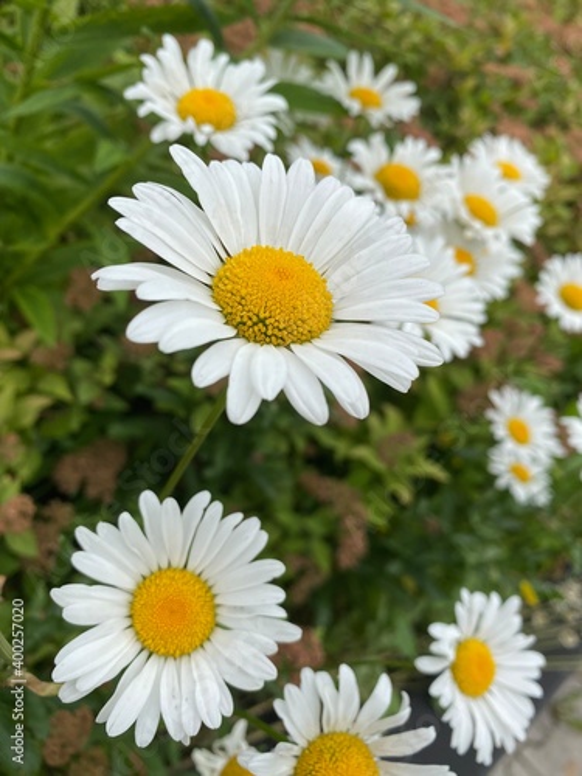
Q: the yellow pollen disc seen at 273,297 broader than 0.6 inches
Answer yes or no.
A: yes
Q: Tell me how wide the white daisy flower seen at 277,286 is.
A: approximately 2.9 inches
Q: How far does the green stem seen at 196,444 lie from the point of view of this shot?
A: approximately 10.1 inches
